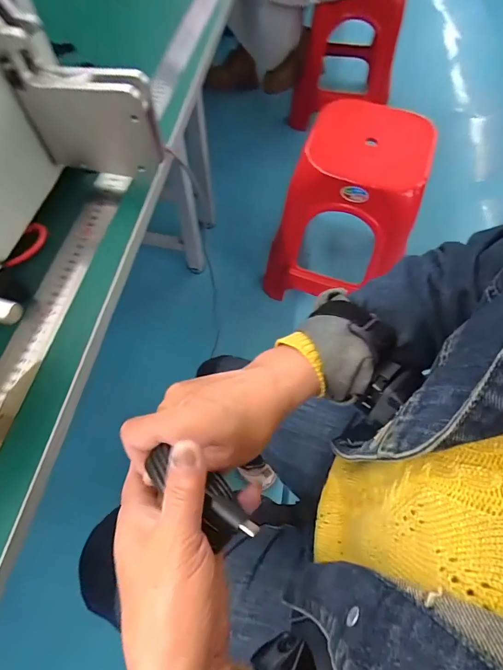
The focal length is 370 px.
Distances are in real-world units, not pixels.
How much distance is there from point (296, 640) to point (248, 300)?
4.191ft

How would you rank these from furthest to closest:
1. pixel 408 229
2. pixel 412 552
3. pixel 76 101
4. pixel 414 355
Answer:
1. pixel 408 229
2. pixel 76 101
3. pixel 414 355
4. pixel 412 552

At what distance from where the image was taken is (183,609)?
0.528ft

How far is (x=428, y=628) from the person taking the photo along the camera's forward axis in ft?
0.411

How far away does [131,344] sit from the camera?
5.060ft

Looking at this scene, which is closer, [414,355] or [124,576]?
[124,576]

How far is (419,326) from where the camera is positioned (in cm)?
28.0

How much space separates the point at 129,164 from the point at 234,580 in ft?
1.433

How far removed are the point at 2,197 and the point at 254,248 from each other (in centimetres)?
96.5

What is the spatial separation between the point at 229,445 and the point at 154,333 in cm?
137.2

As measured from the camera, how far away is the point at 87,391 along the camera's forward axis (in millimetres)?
1580

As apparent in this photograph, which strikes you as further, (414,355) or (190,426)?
(414,355)

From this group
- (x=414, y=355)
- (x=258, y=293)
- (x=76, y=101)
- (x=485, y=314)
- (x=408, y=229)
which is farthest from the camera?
(x=258, y=293)

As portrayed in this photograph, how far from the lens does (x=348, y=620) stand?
0.518 feet

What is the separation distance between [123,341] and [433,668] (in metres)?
1.527

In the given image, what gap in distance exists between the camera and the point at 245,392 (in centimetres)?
23.6

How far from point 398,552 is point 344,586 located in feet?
0.110

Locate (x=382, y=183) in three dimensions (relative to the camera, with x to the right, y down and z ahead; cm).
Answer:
(38.5, -44.7, 108.0)

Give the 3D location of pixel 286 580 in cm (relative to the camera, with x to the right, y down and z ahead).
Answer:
(3.5, 24.9, 37.1)

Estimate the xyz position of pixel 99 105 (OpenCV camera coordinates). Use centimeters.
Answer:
(-13.3, -20.0, 32.0)

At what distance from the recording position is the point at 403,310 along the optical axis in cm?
28.0

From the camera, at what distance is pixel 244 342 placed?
1567 millimetres

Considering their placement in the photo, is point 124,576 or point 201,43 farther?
point 201,43
